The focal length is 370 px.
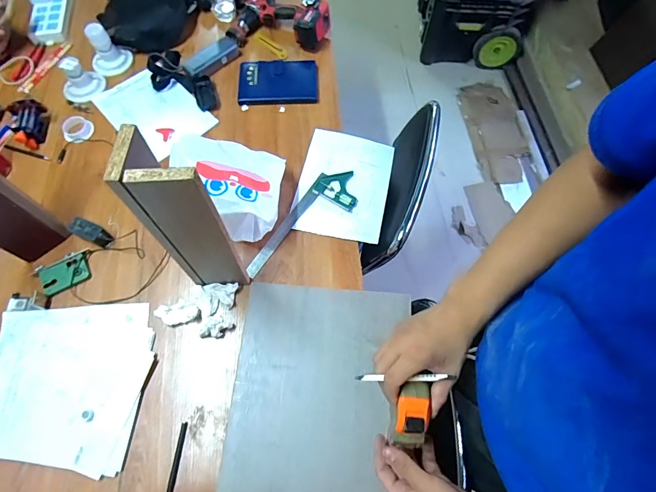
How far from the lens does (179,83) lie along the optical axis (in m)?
0.980

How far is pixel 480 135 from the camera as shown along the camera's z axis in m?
1.797

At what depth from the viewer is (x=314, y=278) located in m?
0.787

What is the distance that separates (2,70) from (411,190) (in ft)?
3.745

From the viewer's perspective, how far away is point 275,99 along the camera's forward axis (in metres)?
0.962

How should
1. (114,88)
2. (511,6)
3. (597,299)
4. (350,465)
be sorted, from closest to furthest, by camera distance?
(597,299) → (350,465) → (114,88) → (511,6)

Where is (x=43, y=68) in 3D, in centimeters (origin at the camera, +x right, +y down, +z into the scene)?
(-78.6, -48.9, 100.4)

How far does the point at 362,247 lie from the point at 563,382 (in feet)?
1.768

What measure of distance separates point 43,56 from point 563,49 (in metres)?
2.143

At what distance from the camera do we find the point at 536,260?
41.1 cm

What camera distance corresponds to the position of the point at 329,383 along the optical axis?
686mm

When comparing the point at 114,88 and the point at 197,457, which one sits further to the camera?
the point at 114,88

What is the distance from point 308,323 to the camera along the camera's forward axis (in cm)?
72.8

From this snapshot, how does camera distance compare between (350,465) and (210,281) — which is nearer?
(350,465)

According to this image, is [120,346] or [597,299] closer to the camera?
[597,299]

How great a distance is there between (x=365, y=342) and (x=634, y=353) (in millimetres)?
520

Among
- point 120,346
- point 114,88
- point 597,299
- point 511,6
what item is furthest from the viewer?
point 511,6

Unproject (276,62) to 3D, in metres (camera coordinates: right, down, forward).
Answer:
(-0.140, -0.498, 1.003)

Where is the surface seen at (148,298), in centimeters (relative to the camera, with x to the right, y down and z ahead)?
(-37.2, 10.9, 76.0)

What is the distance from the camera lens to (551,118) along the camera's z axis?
1.755 metres

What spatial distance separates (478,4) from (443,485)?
1918 mm

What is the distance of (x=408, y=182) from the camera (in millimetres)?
947

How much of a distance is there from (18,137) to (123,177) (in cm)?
67.8
